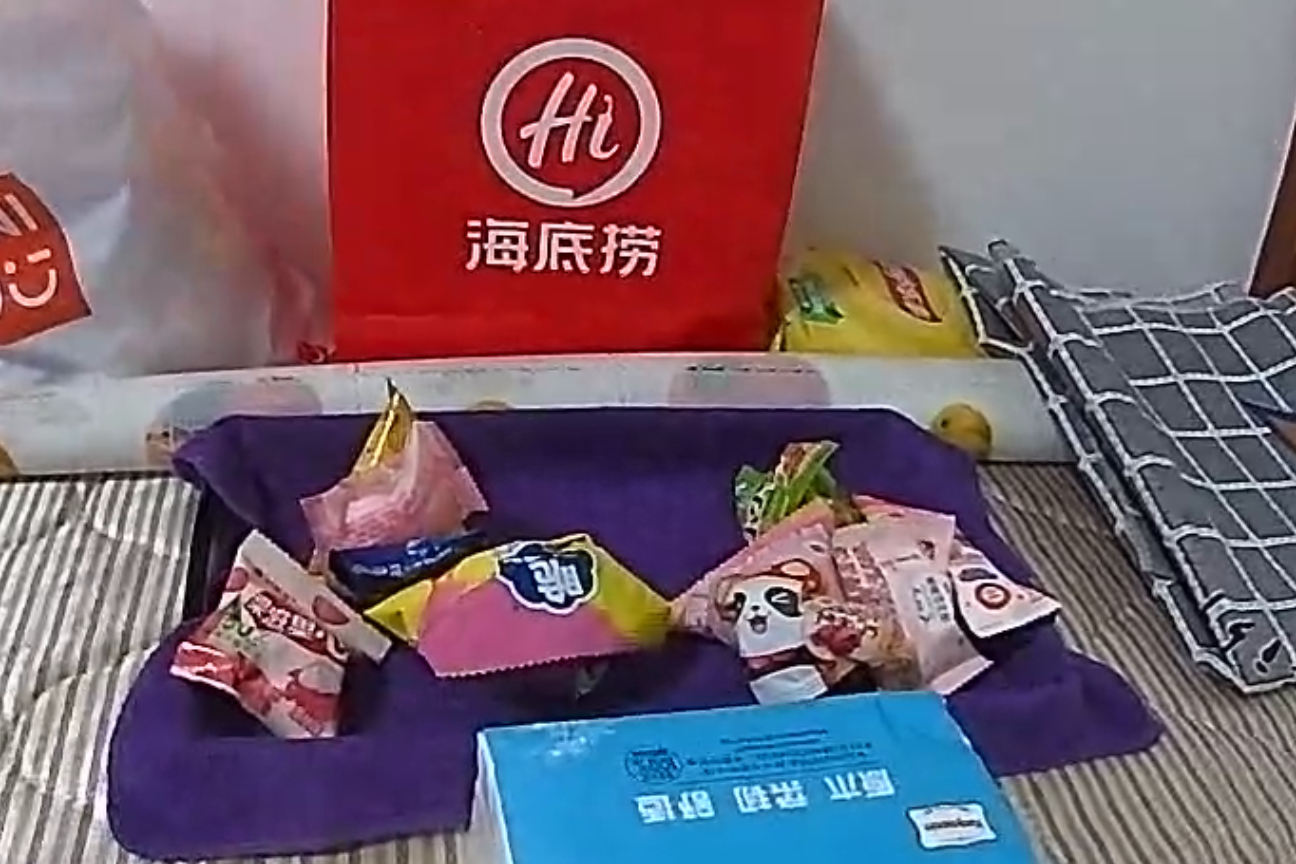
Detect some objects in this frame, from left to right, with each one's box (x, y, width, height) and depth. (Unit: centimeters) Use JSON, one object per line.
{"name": "purple towel", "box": [106, 408, 1053, 450], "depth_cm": 35.9}
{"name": "pink snack package", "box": [169, 534, 221, 205], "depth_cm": 39.7}
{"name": "pink snack package", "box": [304, 420, 182, 136], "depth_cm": 44.7}
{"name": "yellow snack package", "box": [369, 534, 304, 142], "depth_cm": 39.3}
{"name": "pink snack package", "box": [671, 501, 161, 139], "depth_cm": 45.1}
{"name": "pink snack package", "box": [720, 558, 122, 145], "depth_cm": 40.8}
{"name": "green snack package", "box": [735, 441, 120, 98], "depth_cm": 47.7}
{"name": "yellow snack package", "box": [775, 253, 204, 106], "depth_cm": 63.9}
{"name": "pink snack package", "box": [848, 517, 142, 178], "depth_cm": 44.4}
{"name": "pink snack package", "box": [859, 498, 201, 140], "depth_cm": 43.7}

